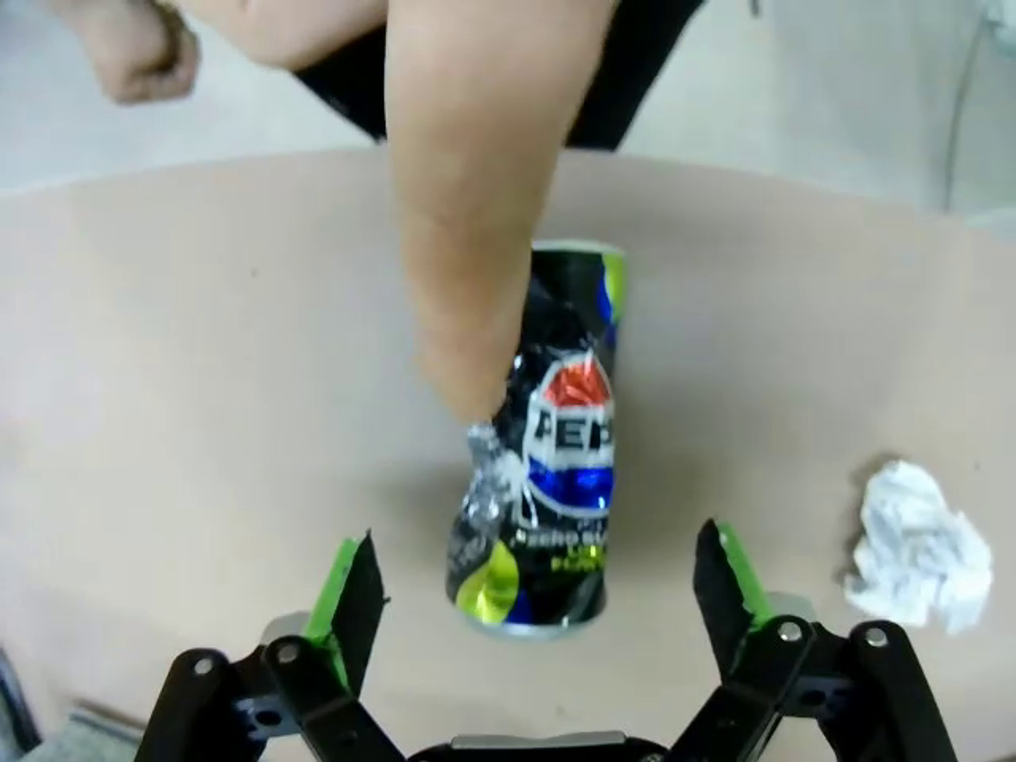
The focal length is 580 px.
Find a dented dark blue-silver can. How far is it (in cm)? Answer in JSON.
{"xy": [548, 477], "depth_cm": 15.3}
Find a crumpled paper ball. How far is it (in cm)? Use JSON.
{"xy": [913, 538], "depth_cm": 16.0}
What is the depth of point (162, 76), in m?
0.299
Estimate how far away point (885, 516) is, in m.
0.169
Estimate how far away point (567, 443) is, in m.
0.151
